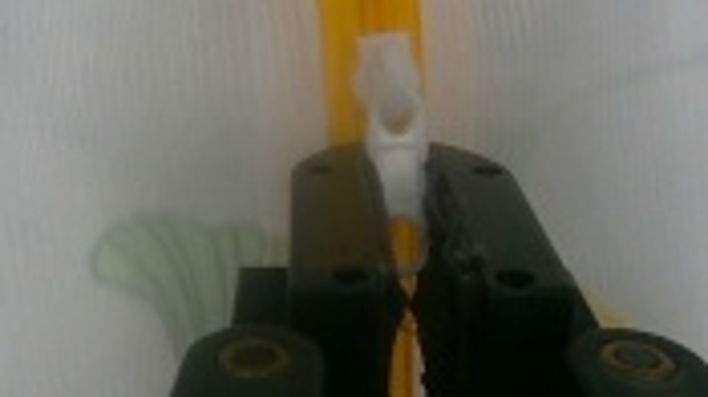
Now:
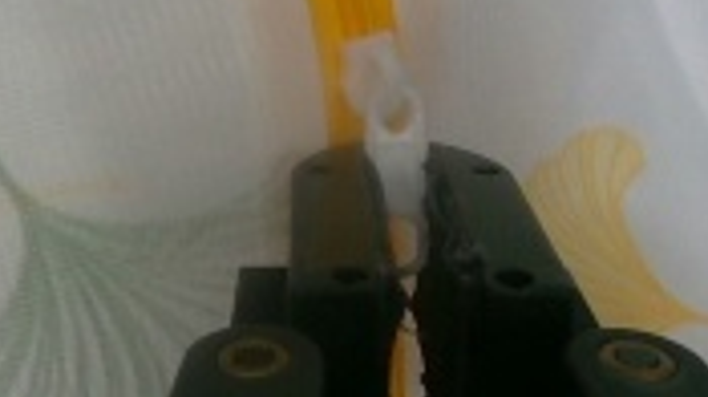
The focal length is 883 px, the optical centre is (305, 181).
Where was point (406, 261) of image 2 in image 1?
moved
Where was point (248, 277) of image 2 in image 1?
on the gripper
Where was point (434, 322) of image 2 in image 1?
on the gripper
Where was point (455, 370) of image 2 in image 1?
on the gripper
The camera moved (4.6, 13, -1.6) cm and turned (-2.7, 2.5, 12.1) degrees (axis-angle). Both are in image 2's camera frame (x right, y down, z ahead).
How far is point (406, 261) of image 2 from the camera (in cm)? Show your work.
In image 1: it moved, so can't triangulate
Estimated depth ≈ 10.1 cm
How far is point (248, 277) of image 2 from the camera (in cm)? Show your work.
In image 1: it moves with the camera, so can't triangulate
Estimated depth ≈ 9.0 cm
